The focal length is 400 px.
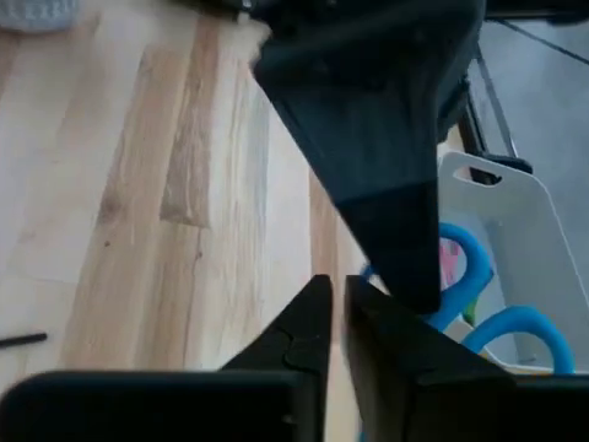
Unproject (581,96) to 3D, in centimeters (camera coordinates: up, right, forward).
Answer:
(92.7, 213.4, 290.6)

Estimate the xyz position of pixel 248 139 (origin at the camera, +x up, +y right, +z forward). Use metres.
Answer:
(0.080, -0.045, 0.391)

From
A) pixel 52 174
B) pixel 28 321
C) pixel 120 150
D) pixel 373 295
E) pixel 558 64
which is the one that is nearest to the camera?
pixel 373 295

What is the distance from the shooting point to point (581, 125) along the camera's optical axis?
2.689m

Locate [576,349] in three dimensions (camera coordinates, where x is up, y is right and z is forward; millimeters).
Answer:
(-113, 247, 342)

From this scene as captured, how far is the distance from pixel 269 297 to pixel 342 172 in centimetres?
23.0

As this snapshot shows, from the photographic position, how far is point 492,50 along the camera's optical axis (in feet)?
8.762

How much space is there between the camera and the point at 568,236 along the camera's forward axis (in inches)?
80.75

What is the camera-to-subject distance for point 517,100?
2.488 metres

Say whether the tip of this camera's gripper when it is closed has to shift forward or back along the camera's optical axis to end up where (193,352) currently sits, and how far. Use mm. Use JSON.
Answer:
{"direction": "forward", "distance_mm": 173}

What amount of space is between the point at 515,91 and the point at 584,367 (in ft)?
8.812

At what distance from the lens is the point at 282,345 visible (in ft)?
0.217

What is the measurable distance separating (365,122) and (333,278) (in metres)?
0.262

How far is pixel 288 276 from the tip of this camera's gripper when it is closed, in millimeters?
232

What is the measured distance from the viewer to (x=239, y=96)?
16.24 inches

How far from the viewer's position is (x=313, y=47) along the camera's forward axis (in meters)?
0.095

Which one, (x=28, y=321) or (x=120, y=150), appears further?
(x=120, y=150)

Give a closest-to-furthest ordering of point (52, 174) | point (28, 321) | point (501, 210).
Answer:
point (28, 321), point (52, 174), point (501, 210)

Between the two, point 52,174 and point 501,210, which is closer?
point 52,174

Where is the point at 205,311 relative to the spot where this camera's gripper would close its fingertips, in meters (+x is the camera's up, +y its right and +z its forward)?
(-0.049, -0.079, 0.190)

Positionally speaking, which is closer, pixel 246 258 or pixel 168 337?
pixel 168 337

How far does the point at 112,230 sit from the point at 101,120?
103mm

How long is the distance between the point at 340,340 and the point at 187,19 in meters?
0.371

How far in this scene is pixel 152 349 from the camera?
274 millimetres

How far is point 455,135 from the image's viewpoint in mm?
529

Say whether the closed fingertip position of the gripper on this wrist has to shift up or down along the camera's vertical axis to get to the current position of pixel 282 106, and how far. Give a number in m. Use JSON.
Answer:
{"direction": "up", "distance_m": 0.050}

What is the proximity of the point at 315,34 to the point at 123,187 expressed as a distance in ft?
0.867
